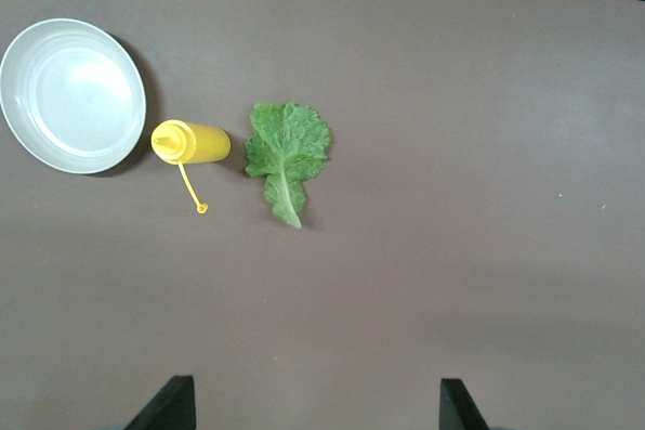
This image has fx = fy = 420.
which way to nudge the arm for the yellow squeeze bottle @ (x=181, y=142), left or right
My answer: left.

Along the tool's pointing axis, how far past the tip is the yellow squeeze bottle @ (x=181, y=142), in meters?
About 0.299 meters along the axis.

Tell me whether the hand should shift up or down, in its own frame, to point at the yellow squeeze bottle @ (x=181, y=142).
It's up.

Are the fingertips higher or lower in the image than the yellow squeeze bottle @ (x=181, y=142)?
In the image, the fingertips appear lower than the yellow squeeze bottle @ (x=181, y=142).

